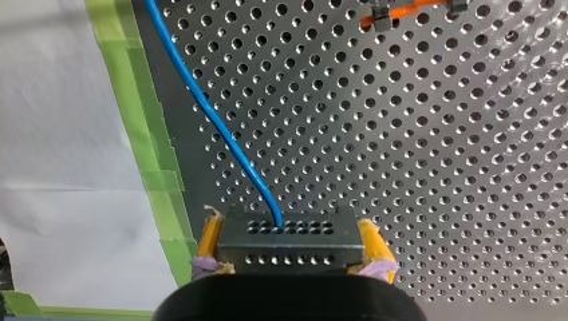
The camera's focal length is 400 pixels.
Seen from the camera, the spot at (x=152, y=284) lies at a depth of 50 centimetres.
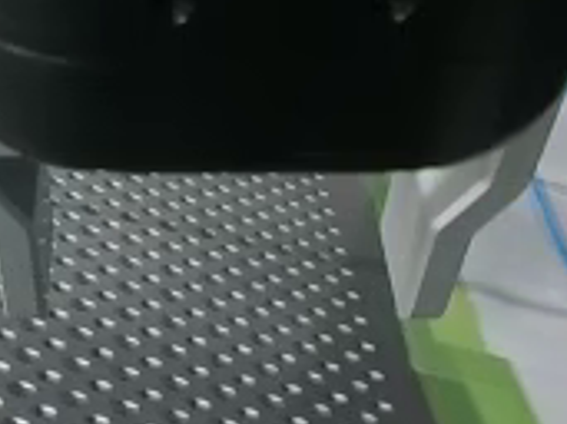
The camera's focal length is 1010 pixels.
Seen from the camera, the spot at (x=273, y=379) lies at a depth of 42 centimetres.
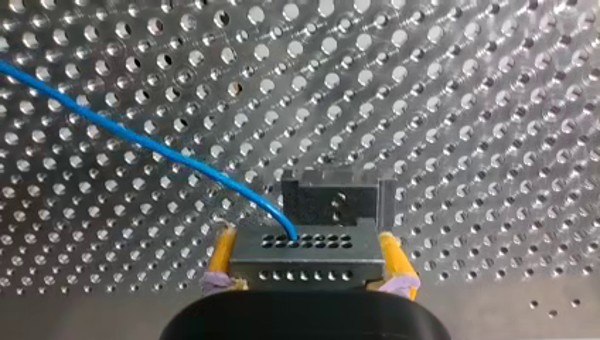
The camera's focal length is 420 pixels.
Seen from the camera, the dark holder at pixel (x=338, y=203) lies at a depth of 16 centimetres.
